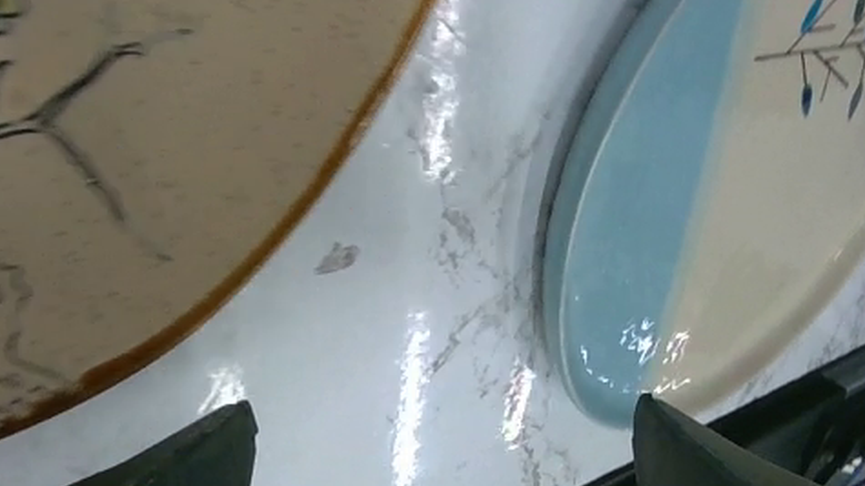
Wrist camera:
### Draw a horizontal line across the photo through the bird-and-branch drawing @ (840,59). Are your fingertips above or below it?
below

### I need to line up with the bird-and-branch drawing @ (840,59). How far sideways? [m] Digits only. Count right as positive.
+0.140

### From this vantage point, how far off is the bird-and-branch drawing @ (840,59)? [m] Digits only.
0.249

